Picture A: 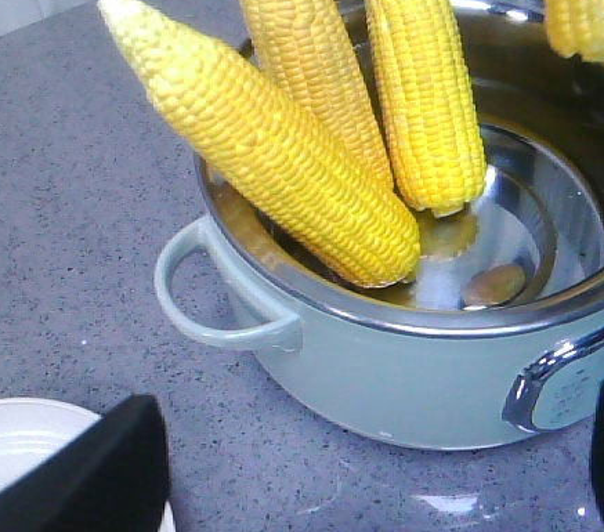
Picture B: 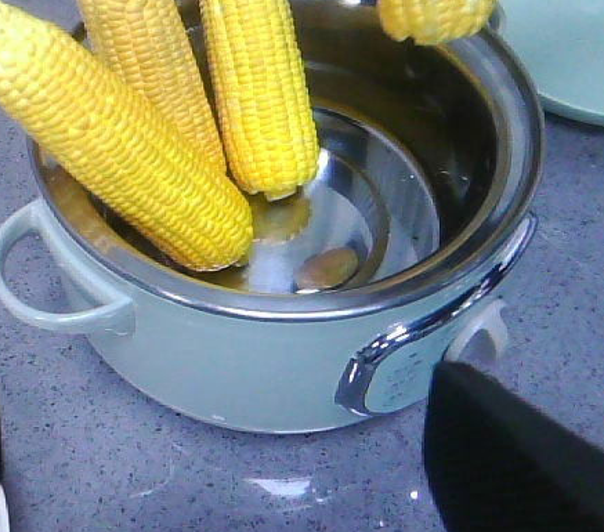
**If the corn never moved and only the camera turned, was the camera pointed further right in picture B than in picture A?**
Yes.

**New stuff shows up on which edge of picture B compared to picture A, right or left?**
Right.

